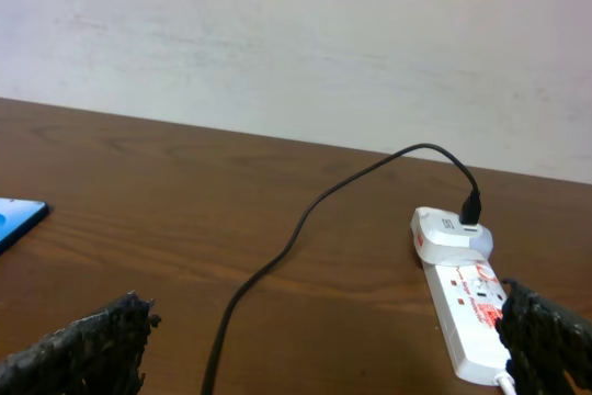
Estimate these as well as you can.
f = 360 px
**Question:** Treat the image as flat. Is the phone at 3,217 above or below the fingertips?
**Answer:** above

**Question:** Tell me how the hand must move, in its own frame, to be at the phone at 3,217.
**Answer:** left 310 mm, down 94 mm and forward 234 mm

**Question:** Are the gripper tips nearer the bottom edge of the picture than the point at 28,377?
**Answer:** no

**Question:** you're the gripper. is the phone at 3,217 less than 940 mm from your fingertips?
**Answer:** yes

